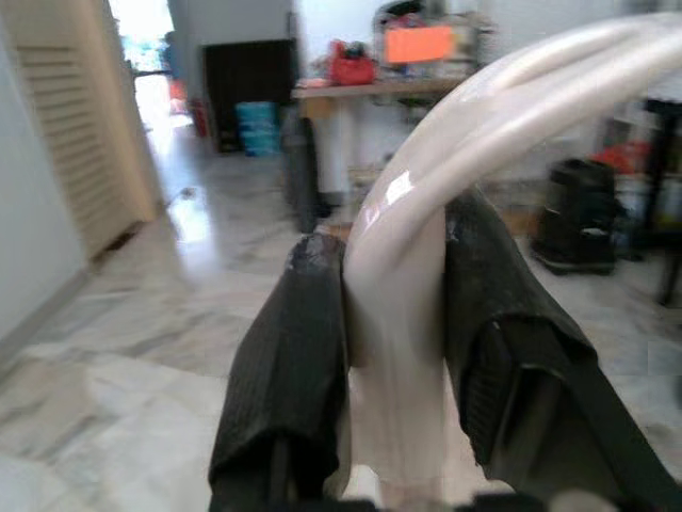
Operator: I want to know how far point [103, 473] is from the camera. (in millimeters)
Robot: 1007
Operator: What's the depth of point [391, 325] in this frame in millimeters?
Robot: 77
Operator: Which has the larger depth value, point [447, 278] or point [98, 434]?
Robot: point [98, 434]
Operator: How far from the camera would you say point [435, 417] is in millimeters?
Robot: 97
Operator: I need to know: is point [406, 353] over 160 mm from the camera? Answer yes or no.
Robot: No
Operator: From this vantage point, how far off is point [403, 481] in millimeters?
Robot: 105
Operator: What's the spatial distance between point [98, 434] and point [435, 417] in millimeters?
Robot: 1272
